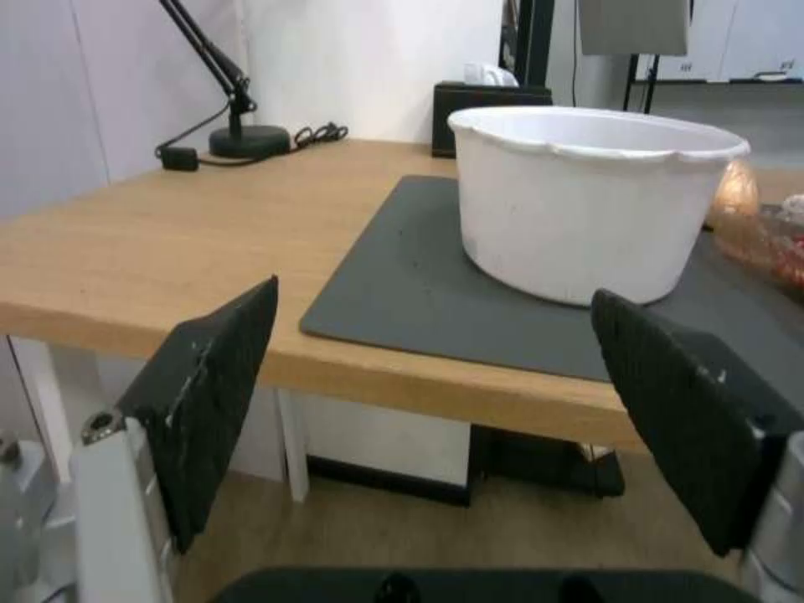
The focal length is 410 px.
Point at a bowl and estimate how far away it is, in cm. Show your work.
Position in the image: (587, 201)
Endpoints: (459, 196), (704, 217)
Size in pixels = sqrt((704 - 459)^2 + (217 - 196)^2) = 246 px
Real size ≈ 18.2 cm
Distance from the camera = focal length * real size / size in pixels = 410 * 18.2 / 246 = 30.3 cm
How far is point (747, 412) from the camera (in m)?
0.076
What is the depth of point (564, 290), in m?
0.314
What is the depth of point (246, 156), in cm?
69.7
